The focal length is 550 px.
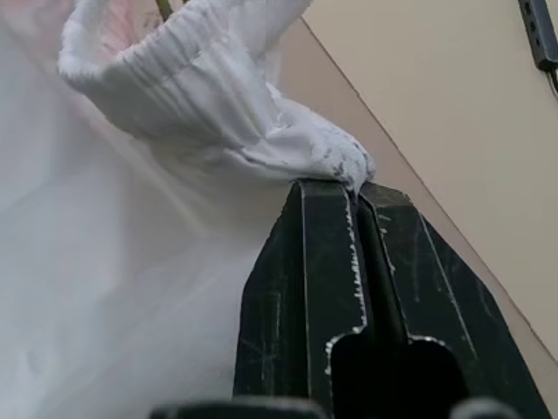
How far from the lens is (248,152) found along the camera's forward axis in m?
0.09

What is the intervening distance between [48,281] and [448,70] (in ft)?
1.09

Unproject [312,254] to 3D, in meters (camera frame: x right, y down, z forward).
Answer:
(0.004, 0.005, 0.067)

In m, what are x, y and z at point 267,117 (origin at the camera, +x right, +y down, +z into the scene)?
(-0.002, -0.015, 0.086)

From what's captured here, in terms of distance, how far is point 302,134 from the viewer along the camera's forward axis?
85 millimetres

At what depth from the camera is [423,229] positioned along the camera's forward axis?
7.3cm

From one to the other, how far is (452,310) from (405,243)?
1.1 cm

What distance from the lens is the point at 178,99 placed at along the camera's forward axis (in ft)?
0.27

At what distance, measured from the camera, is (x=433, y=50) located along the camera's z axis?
0.42m

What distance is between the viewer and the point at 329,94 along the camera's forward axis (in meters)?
0.35

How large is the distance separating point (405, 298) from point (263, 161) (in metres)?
0.03

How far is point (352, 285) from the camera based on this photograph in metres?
0.06

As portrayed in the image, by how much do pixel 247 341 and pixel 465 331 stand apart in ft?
0.08

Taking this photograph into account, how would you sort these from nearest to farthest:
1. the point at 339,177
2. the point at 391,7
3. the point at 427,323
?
1. the point at 427,323
2. the point at 339,177
3. the point at 391,7

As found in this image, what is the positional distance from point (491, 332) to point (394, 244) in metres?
0.01

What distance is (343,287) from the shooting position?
0.208ft

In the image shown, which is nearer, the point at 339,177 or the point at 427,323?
the point at 427,323

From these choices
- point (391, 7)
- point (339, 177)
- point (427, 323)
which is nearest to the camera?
point (427, 323)

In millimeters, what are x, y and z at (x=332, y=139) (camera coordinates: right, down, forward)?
(9, -11, 85)

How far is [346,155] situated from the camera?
0.08m

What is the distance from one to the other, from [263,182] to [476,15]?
1.441 ft

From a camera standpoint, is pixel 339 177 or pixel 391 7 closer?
pixel 339 177
